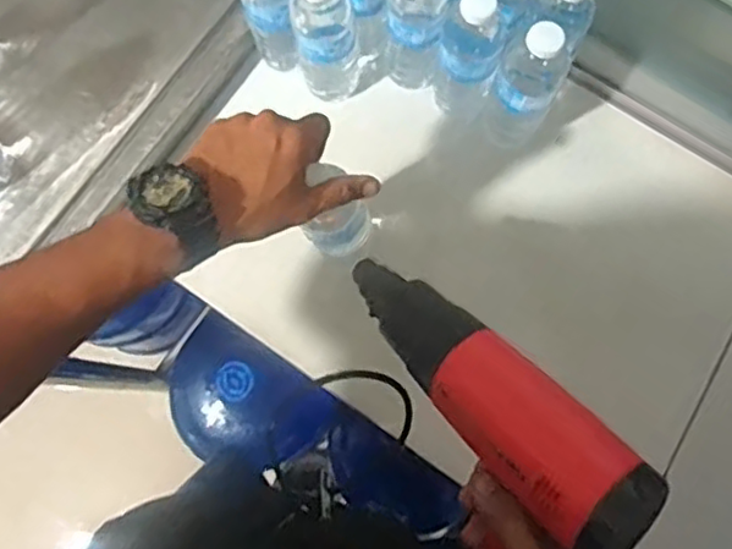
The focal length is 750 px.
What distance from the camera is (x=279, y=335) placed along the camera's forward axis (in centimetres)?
77.6

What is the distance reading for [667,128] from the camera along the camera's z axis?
0.790m

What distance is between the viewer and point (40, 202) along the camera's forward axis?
76.5 centimetres

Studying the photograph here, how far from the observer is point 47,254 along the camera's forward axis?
0.480 meters

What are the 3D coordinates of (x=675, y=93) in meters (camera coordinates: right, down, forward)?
(0.332, -0.196, 0.767)

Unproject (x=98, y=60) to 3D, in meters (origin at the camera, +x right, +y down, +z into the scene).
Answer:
(-0.288, -0.234, 0.788)

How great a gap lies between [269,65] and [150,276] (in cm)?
39.8

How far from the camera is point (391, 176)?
2.622 ft

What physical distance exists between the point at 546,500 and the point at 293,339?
351 mm

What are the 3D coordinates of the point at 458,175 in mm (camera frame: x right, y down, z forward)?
(100, -110, 786)

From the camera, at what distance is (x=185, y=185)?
50.8 centimetres

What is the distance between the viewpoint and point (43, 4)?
0.823 meters

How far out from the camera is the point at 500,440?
19.87 inches

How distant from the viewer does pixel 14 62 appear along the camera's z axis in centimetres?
78.6

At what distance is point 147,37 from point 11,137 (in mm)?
175
